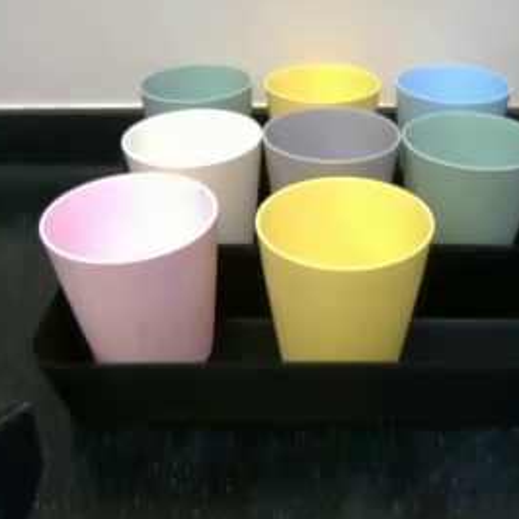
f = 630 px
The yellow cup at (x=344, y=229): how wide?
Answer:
~6.5 centimetres.
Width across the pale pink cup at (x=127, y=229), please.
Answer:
~6.6 centimetres.
